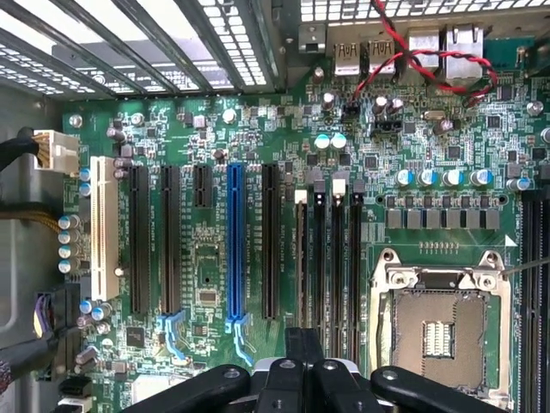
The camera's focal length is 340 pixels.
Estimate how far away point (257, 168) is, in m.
0.203
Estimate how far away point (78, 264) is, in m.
0.216
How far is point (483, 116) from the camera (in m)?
0.188
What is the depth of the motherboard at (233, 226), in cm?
19.8
